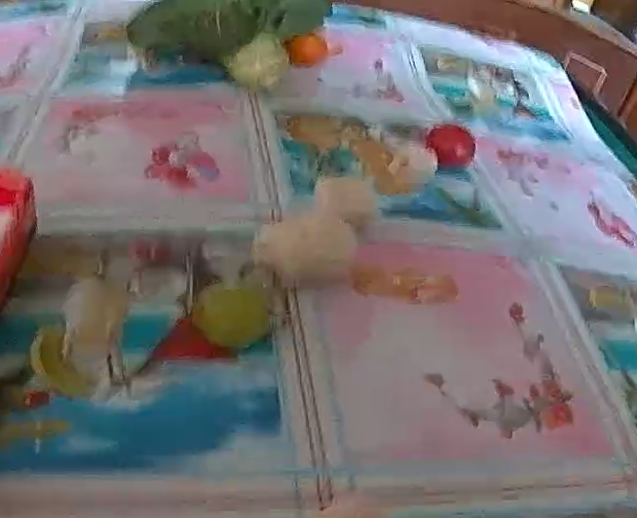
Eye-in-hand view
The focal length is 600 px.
> What's the camera depth reading for the point at <262, 46>? I need it in inches.
15.5 inches
> Which object has the greater depth, the point at <251, 517> or the point at <465, 20>?
the point at <465, 20>
> From where the camera stands, is the point at <613, 140> or the point at <349, 407> closer?
the point at <349, 407>
> Measure the point at <349, 407> to the point at <251, 517>, straight line. I need it in inches.
2.3 inches
> How much farther into the scene does the point at <434, 47> lie than the point at <616, 331>? I need it in inches.
9.7 inches
> how far away is the point at <613, 140> from the point at <465, 20>
I need it in inches.
34.5 inches
